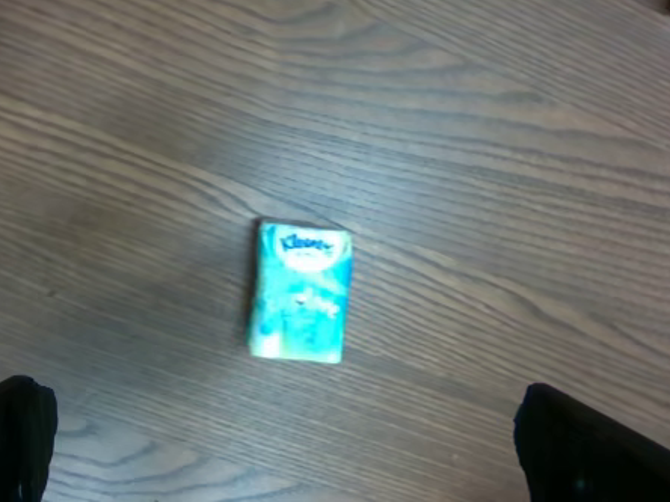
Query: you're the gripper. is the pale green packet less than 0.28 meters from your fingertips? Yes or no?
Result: yes
